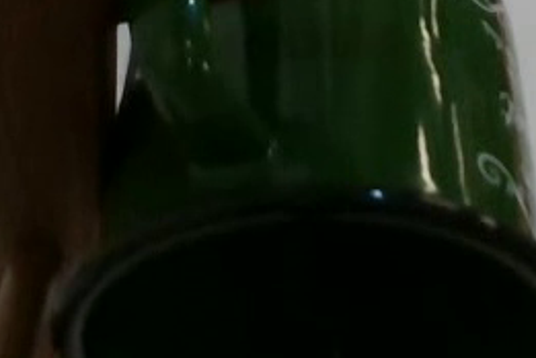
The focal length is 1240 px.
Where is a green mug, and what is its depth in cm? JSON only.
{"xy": [321, 194], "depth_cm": 18.6}
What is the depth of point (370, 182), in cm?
18.8
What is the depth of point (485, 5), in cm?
23.3
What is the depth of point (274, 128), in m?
0.193
